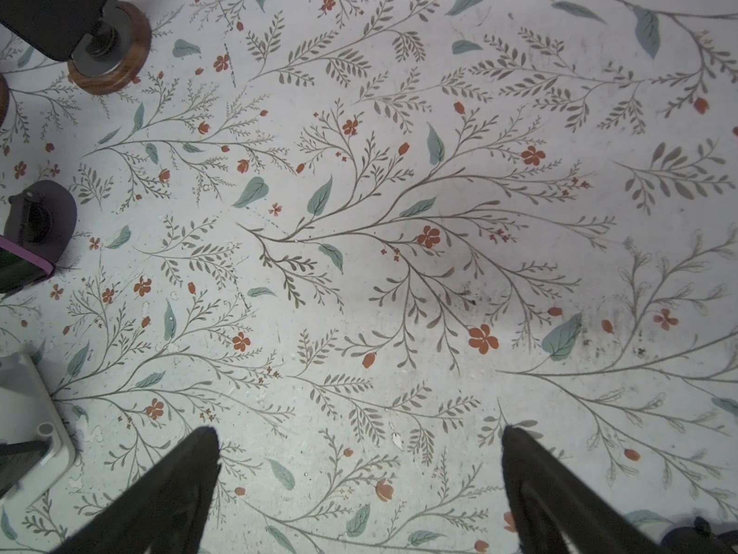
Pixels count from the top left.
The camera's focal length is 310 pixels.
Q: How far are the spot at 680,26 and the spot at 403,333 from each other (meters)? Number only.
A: 0.279
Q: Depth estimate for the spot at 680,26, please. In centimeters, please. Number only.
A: 21.6
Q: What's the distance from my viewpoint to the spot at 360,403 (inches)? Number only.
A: 8.7
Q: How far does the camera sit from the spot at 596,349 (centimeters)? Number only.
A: 20.3
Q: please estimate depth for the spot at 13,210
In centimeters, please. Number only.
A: 27.3
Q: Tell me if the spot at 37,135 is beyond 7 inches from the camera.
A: Yes.
